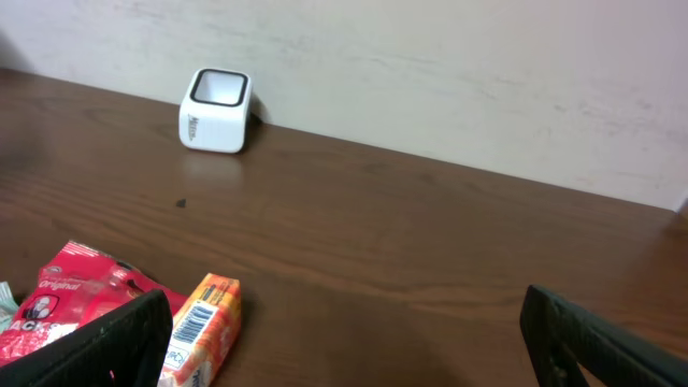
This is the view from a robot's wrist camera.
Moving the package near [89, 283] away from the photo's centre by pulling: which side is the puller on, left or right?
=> Left
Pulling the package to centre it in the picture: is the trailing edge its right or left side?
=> Left
